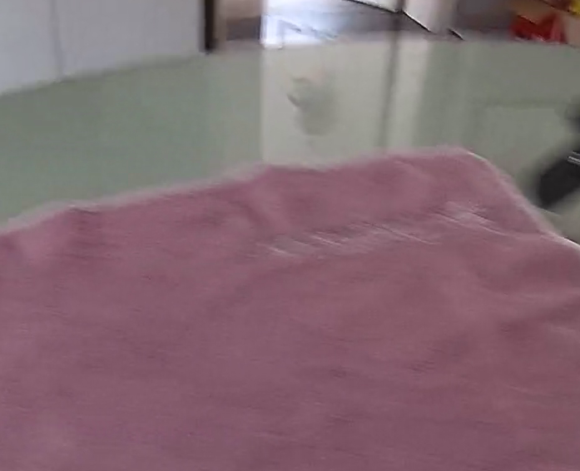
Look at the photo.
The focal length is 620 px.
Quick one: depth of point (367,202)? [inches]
Somewhere near 14.6 inches.
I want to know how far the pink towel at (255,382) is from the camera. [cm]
I'd estimate 25.8 centimeters.
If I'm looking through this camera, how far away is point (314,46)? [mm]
Estimated at 601 millimeters.
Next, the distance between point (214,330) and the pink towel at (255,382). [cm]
They're about 3.8 centimeters apart.
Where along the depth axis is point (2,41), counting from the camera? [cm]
I'd estimate 148.4 centimeters.
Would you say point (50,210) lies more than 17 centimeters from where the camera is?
yes
